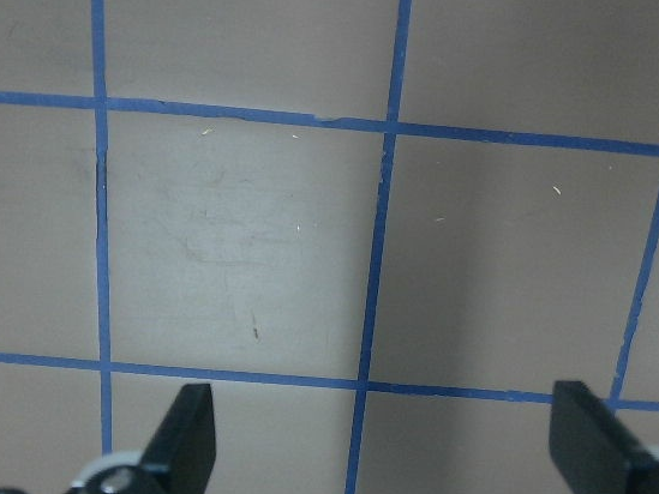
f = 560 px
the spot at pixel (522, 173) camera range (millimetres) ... 474
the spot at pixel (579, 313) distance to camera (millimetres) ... 504
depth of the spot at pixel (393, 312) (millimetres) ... 506
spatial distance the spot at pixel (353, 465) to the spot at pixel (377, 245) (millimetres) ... 224
